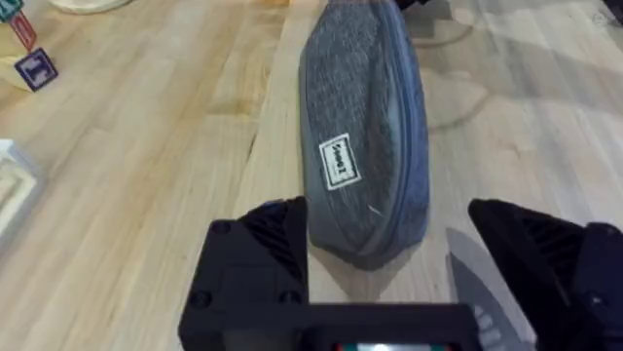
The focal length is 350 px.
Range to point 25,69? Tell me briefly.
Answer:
30.0 centimeters, roughly.
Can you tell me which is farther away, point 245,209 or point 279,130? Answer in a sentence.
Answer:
Point 279,130 is more distant.
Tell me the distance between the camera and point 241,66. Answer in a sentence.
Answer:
The depth is 34.2 centimeters.
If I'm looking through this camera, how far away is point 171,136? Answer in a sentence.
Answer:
The depth is 28.5 centimeters.
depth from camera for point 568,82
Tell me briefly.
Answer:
Close to 33.7 centimeters.
